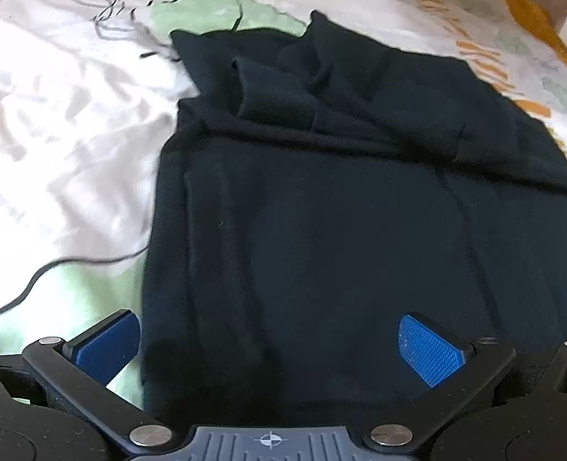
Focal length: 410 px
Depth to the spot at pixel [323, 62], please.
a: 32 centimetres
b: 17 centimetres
a
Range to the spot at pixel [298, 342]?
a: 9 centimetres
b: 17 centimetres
b
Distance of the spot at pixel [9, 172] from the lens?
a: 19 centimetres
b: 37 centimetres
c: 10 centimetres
a
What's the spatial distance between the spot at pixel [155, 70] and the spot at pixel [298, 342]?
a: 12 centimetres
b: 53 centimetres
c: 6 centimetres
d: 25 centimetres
d
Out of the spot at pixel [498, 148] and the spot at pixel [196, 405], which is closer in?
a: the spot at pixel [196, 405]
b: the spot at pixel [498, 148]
a
